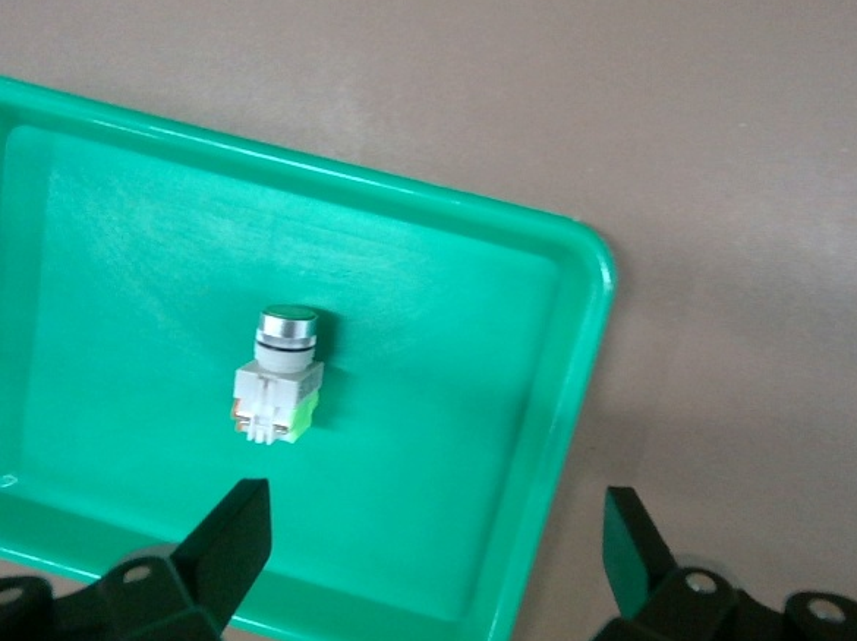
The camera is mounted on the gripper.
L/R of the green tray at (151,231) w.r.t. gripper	left
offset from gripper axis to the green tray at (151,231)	left 0.156m / up 0.088m
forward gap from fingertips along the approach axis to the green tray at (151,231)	0.134m
